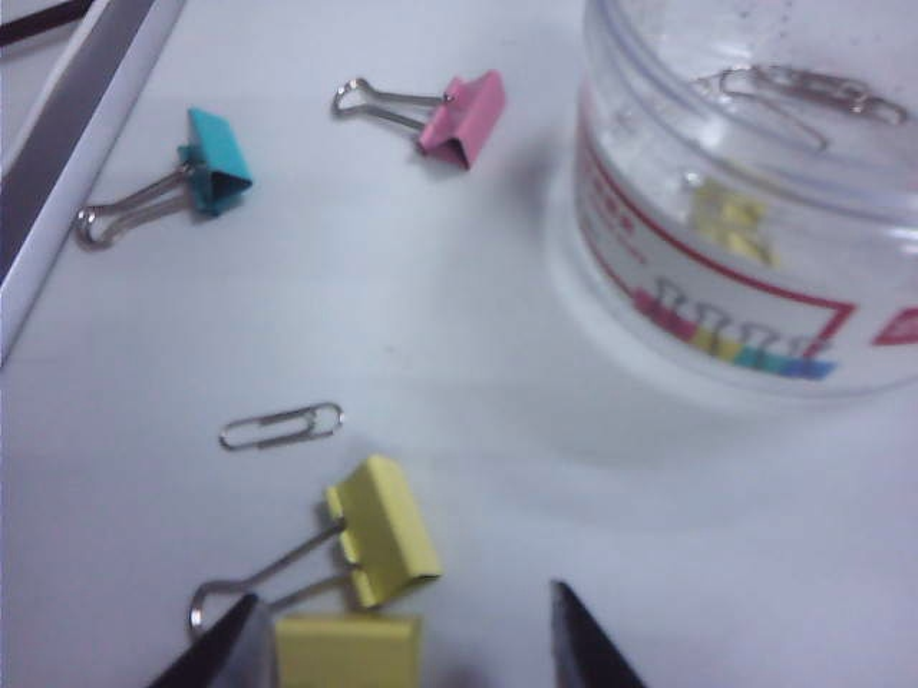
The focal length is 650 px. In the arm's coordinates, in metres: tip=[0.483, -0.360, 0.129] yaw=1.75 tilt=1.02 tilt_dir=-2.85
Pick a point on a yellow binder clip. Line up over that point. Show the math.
Yellow binder clip: pixel (377, 523)
Spot straight below the gripper: (453, 632)
Offset right in the picture ≈ -0.014 m
Offset up in the picture ≈ 0.019 m
Picture right, in the arm's axes = (cos(yaw), sin(yaw)) = (cos(1.75), sin(1.75)) = (-0.178, 0.984)
Picture up, in the arm's axes = (-sin(yaw), cos(yaw)) = (-0.984, -0.178)
Move = offset right · picture right + offset up · picture up = -0.014 · (-0.178, 0.984) + 0.019 · (-0.984, -0.178) = (-0.016, -0.017) m
Target = tip + move = (0.483, -0.360) + (-0.016, -0.017) = (0.467, -0.377) m
Distance to move = √((-0.016)² + (-0.017)²) = 0.023 m
Lined up before the move (within 0.02 m)? 0.023 ≥ 0.02, so no
